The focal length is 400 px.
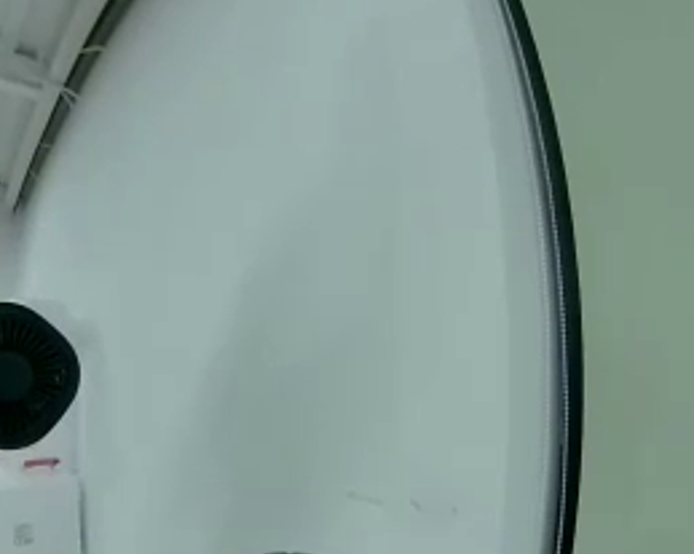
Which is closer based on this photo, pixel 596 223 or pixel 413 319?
pixel 413 319

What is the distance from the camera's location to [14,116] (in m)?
2.338

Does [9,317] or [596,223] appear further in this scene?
[596,223]

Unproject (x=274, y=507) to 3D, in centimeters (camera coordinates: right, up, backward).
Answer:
(-7.9, -26.1, -40.6)

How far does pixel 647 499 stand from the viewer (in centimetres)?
32.1

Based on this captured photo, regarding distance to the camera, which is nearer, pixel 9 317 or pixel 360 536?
pixel 9 317

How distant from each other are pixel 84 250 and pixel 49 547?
921 mm

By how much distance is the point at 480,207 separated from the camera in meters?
0.338

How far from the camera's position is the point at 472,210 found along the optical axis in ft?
1.124

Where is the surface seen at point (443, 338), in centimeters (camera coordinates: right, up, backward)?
(8.0, -4.9, -33.2)

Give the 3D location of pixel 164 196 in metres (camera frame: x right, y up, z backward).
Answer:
(-0.362, 0.173, -0.779)

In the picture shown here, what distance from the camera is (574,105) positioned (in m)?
0.471

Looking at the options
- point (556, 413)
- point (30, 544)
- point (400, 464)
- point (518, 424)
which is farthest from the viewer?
point (30, 544)

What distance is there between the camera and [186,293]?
63.7cm

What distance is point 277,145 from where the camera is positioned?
549 mm

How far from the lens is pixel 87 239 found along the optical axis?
1.181m

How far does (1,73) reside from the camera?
1.719 m

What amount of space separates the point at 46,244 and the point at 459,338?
221.8 cm

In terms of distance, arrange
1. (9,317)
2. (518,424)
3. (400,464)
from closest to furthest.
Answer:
1. (9,317)
2. (518,424)
3. (400,464)

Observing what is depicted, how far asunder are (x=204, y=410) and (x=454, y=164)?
17.77 inches

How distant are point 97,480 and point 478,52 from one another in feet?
3.623

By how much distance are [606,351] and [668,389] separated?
0.237 ft

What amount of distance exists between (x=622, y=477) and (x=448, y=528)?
0.207 m
